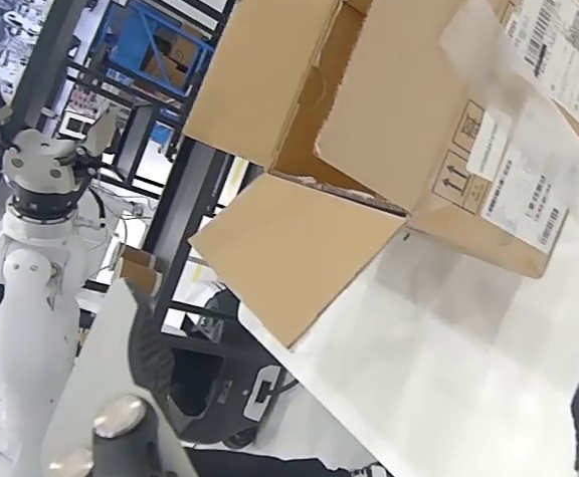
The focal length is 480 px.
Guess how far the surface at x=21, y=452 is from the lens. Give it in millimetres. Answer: 696 millimetres.
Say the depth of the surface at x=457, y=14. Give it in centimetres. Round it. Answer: 28 centimetres.
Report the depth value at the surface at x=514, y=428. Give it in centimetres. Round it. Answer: 38 centimetres.
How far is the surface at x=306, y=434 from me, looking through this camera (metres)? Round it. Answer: 1.79 metres.
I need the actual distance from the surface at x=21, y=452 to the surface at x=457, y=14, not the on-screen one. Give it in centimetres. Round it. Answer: 73 centimetres.
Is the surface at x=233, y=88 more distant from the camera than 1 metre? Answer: No.
